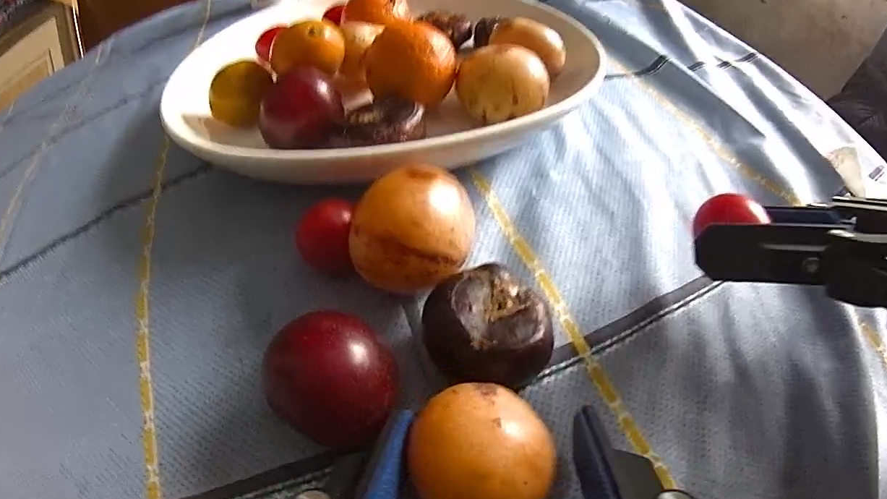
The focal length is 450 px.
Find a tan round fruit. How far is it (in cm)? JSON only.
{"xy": [412, 228], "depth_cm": 12.6}
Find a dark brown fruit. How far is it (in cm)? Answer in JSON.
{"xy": [489, 324], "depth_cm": 12.9}
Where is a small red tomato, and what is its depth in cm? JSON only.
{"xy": [323, 235], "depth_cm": 14.3}
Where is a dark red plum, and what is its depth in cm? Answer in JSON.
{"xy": [327, 379], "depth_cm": 10.5}
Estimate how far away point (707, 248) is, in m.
0.128
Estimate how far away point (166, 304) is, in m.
0.144
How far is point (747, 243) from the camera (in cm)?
12.0
